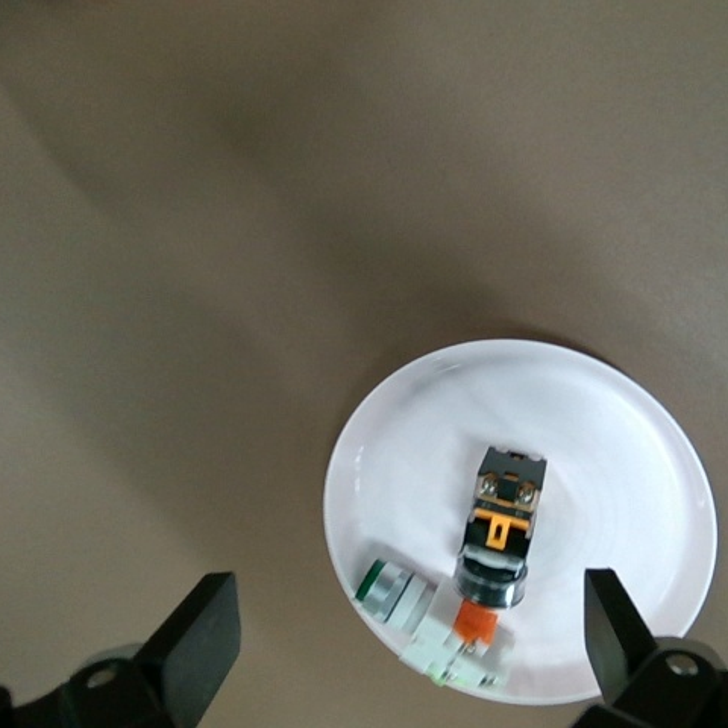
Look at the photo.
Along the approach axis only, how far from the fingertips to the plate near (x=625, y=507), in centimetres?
10.5 cm
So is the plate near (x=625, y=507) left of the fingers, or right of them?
right
